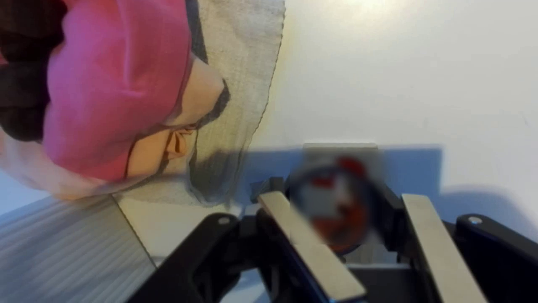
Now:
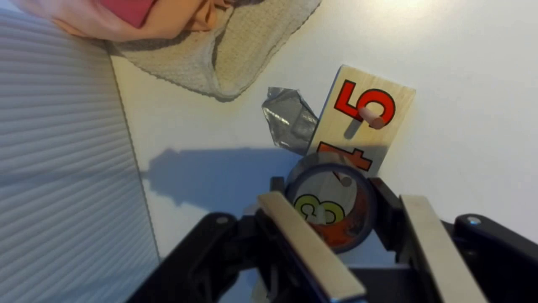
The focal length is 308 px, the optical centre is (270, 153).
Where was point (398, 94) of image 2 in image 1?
[362, 154]
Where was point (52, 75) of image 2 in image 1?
[68, 245]
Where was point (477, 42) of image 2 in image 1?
[417, 90]
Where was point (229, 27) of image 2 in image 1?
[199, 145]
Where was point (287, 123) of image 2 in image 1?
hidden
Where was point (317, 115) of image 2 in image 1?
hidden
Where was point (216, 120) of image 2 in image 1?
hidden
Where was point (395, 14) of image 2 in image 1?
[334, 90]
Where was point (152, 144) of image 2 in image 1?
hidden
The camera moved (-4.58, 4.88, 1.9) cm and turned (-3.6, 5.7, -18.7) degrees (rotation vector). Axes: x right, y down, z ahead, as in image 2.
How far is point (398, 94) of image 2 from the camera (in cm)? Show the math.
In image 1: (362, 154)
Lens distortion: small
Corrected for the turn = (362, 154) rotated by (3.6, -5.7, 18.7) degrees = (328, 159)
Shift in x = 328 - 398 = -70 px
Pixels from centre = 328 - 270 = 58 px
Depth = (focal length * move right - pixels from centre * move ahead) / shift = (308 * (-4.58) - 58 * 1.9) / (-70) = (-1410.64 - 110.2) / (-70) = -1520.84 / (-70) = 21.7 cm
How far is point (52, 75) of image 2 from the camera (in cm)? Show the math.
In image 1: (68, 245)
Lens distortion: small
Corrected for the turn = (68, 245) rotated by (3.6, -5.7, 18.7) degrees = (6, 152)
Shift in y = 152 - 75 = 77 px
Pixels from centre = 152 - 153 = -1 px
Depth = (focal length * move down - pixels from centre * move ahead) / shift = (308 * 4.88 - (-1) * 1.9) / 77 = (1503.04 - (-1.9)) / 77 = 1504.94 / 77 = 19.5 cm
